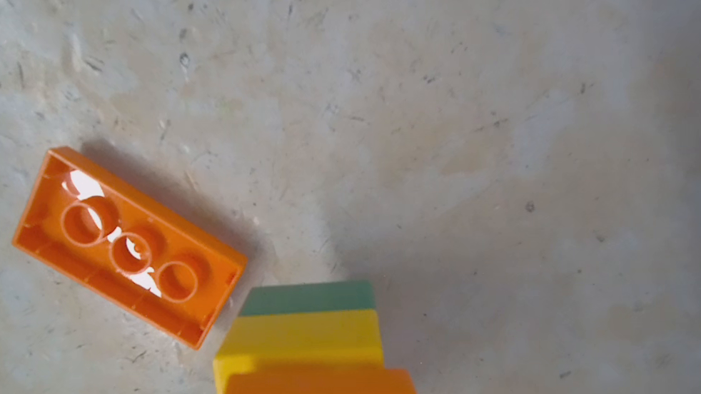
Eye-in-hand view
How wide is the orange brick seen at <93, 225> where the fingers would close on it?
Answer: 0.034 metres.
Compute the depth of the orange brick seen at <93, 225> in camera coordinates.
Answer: 0.149 metres.
